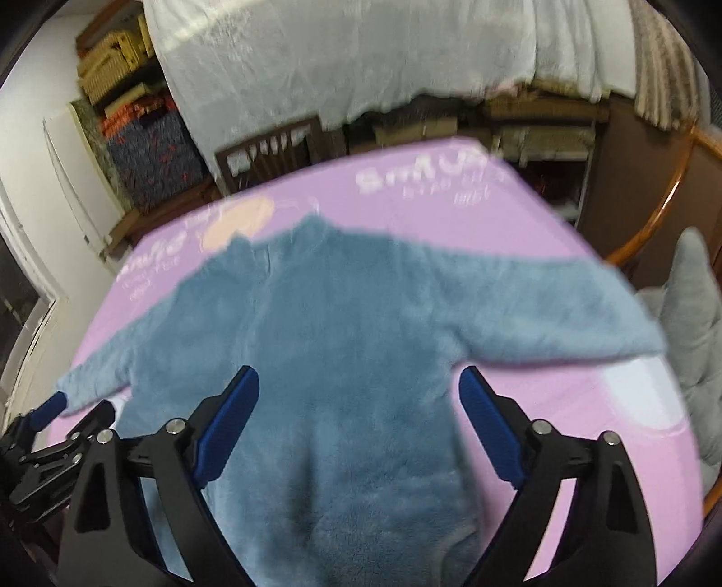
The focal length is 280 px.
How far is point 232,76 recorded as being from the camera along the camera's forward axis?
2.248ft

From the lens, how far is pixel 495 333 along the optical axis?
0.644 ft

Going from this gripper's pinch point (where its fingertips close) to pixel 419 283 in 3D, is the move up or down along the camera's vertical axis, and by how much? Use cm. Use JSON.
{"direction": "up", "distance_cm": 4.8}

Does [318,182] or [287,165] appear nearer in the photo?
[318,182]

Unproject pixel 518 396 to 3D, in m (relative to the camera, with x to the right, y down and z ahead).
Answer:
(0.120, 0.076, 0.172)

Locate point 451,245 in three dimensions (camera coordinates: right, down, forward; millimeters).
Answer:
(109, -57, 303)

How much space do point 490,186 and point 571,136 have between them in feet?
3.423

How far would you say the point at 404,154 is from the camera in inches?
19.74

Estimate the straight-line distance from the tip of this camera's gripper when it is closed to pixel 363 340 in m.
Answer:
0.089

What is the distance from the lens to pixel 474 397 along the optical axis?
9.3 centimetres

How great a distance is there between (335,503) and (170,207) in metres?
1.385

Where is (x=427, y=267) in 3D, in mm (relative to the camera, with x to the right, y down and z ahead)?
(68, -28, 265)

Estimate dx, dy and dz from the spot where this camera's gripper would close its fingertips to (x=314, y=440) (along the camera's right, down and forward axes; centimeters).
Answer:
(-3.1, 6.3, 4.2)

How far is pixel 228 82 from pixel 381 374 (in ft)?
3.554

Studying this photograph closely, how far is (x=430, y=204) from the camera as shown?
1.230 feet

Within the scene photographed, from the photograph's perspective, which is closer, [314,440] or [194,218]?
[314,440]

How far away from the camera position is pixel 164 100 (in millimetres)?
955

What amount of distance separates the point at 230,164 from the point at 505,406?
3.847 feet

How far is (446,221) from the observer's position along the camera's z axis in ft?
1.113

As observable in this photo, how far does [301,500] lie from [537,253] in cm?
32.3

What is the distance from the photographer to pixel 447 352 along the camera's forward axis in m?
0.189

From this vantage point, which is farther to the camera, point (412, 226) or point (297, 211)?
point (297, 211)

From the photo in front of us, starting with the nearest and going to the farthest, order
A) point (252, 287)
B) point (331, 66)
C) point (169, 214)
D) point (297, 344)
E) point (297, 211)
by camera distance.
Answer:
point (297, 344)
point (252, 287)
point (297, 211)
point (331, 66)
point (169, 214)

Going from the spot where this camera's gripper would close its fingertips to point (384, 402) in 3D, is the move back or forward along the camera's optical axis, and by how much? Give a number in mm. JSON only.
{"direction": "forward", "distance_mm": 48}

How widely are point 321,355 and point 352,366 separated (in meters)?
0.031

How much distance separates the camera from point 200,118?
772mm

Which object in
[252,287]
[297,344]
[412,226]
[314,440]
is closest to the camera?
[314,440]
